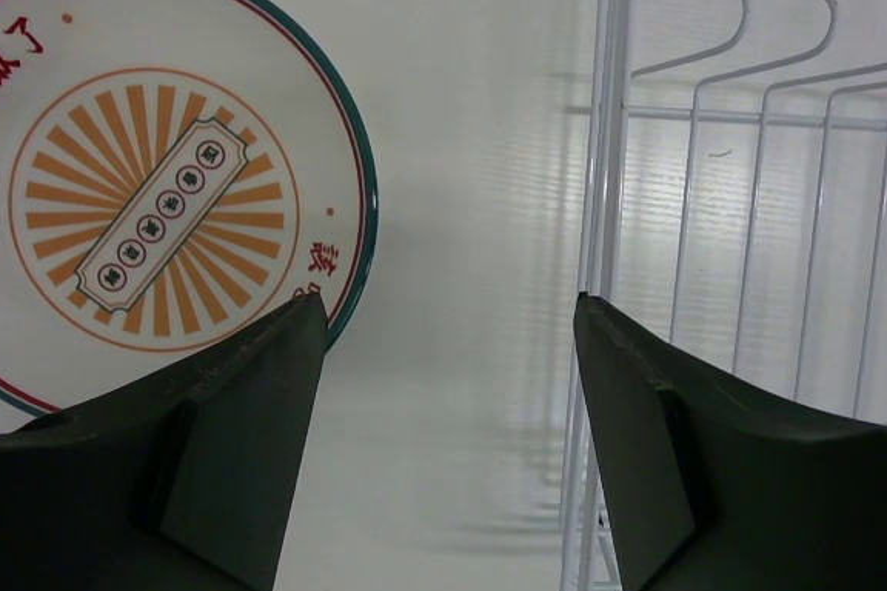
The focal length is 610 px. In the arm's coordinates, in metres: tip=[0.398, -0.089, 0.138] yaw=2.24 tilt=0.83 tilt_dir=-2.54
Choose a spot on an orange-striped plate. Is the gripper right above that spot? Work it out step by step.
Orange-striped plate: at (145, 194)
Where the gripper would land: (436, 261)
Offset right in the picture ≈ -0.127 m
Offset up in the picture ≈ 0.031 m
Picture right, in the arm's axes = (cos(yaw), sin(yaw)) = (cos(2.24), sin(2.24)) = (-0.620, 0.784)
Picture up, in the arm's axes = (-sin(yaw), cos(yaw)) = (-0.784, -0.620)
Move = offset right × picture right + offset up × picture up = -0.127 × (-0.620, 0.784) + 0.031 × (-0.784, -0.620) = (0.054, -0.119) m
Goal = tip + move = (0.398, -0.089) + (0.054, -0.119) = (0.452, -0.208) m
Length of the move = √(0.054² + (-0.119)²) = 0.131 m
Lined up (within 0.02 m)? 0.131 ≥ 0.02, so no
